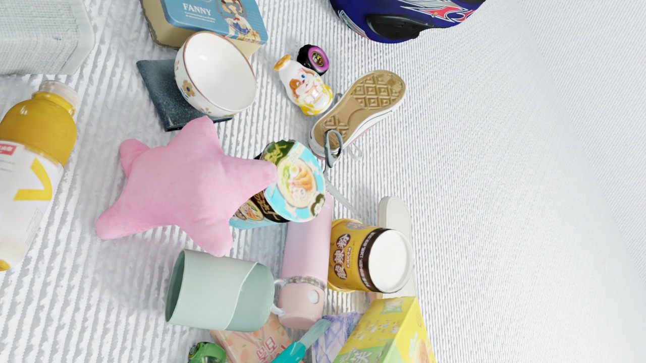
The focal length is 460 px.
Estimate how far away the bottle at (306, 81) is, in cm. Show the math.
Edge pixels: (278, 60), (326, 110)
Physical span parallel to the image plane ≈ 11.6 cm
Span in pixels = sqrt((326 - 278)^2 + (110 - 60)^2) = 69 px
Depth = focal length * physical span / span in pixels = 460 * 11.6 / 69 = 77.3 cm
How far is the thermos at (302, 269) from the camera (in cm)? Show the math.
Edge pixels: (326, 192), (313, 324)
Physical span parallel to the image plane ≈ 18.7 cm
Span in pixels = sqrt((326 - 313)^2 + (324 - 192)^2) = 133 px
Depth = focal length * physical span / span in pixels = 460 * 18.7 / 133 = 64.7 cm
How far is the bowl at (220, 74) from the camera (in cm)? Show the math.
Edge pixels: (214, 33), (215, 117)
Physical span parallel to the image plane ≈ 11.1 cm
Span in pixels = sqrt((215 - 214)^2 + (117 - 33)^2) = 84 px
Depth = focal length * physical span / span in pixels = 460 * 11.1 / 84 = 60.8 cm
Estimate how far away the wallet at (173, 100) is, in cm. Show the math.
Edge pixels: (141, 60), (181, 129)
Physical span parallel to the image plane ≈ 10.9 cm
Span in pixels = sqrt((181 - 141)^2 + (129 - 60)^2) = 80 px
Depth = focal length * physical span / span in pixels = 460 * 10.9 / 80 = 62.7 cm
